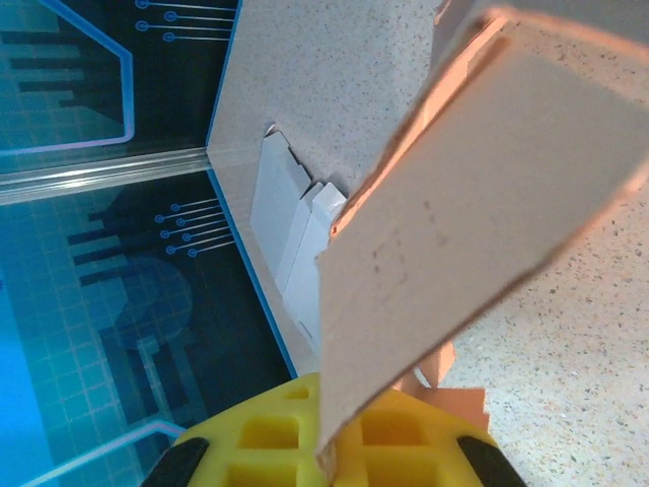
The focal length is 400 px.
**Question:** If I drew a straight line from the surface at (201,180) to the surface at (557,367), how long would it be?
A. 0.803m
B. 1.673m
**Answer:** A

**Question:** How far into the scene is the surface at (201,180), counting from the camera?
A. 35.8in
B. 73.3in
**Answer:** A

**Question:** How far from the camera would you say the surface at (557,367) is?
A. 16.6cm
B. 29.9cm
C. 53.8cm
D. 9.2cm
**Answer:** B

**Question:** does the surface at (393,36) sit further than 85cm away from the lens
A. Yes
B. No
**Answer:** B

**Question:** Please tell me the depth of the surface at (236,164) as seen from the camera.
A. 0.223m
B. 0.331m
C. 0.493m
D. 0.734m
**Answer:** D

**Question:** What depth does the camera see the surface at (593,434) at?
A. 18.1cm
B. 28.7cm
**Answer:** B

